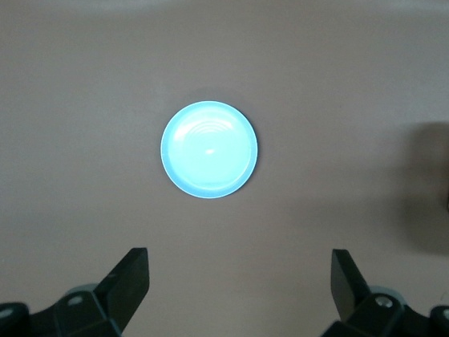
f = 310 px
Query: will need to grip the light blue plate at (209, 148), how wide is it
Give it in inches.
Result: around 7.2 inches
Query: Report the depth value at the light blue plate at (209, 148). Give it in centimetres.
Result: around 60.1 centimetres
